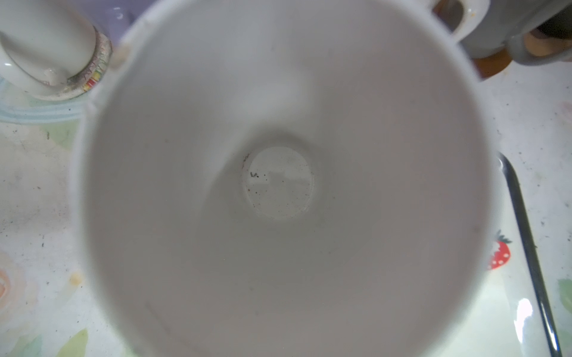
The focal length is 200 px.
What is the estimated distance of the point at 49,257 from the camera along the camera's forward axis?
0.202 metres

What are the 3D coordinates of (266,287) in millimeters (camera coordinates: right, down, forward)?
(-4, 35, 65)

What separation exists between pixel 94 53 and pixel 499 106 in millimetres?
451

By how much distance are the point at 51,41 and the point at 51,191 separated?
0.136 metres

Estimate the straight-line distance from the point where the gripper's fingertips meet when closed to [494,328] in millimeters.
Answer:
248

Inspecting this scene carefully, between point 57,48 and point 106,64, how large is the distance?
42 millimetres

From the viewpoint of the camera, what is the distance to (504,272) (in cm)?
20.0

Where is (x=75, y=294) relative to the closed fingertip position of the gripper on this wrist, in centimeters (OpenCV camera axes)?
(-19.9, 6.3, 10.4)

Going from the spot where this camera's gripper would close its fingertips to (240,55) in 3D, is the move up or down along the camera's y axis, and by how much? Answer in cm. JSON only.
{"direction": "up", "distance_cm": 7.8}

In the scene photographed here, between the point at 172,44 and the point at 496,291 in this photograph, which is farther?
the point at 496,291

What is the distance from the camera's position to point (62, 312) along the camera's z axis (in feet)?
0.643

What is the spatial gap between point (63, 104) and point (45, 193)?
9.1 cm

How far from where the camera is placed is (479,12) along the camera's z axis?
13.3 centimetres

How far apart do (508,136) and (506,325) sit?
18.1 centimetres

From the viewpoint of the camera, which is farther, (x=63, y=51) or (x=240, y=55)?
(x=63, y=51)

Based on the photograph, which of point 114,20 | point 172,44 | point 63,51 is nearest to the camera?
point 172,44

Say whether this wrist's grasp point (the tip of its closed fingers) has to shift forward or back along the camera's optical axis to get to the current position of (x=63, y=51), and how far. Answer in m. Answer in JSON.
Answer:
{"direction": "forward", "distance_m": 0.095}

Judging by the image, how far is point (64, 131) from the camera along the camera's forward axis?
0.713 feet

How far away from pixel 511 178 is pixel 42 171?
0.483 metres

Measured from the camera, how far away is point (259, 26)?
46 millimetres

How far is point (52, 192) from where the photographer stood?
210 mm

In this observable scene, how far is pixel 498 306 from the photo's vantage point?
0.644 feet

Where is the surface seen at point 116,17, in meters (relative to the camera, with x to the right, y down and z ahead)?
(-0.116, -0.104, 0.143)

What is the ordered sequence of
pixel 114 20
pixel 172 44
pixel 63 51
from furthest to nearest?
pixel 63 51 → pixel 114 20 → pixel 172 44

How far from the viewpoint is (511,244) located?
201 mm

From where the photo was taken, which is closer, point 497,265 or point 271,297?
point 271,297

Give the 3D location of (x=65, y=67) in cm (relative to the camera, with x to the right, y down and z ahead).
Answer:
(-21.1, -9.7, 19.9)
